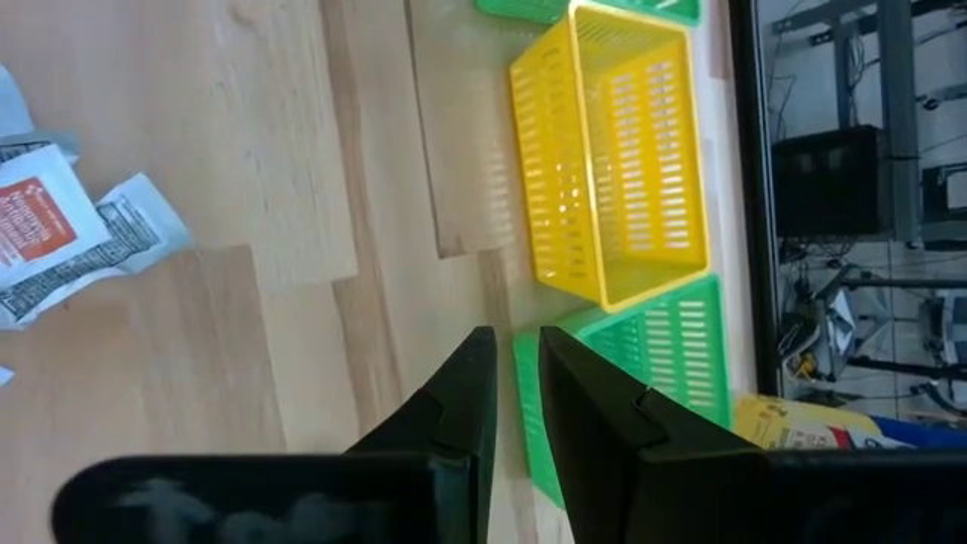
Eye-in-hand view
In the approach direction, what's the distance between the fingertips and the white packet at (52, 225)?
0.045m

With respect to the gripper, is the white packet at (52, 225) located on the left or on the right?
left

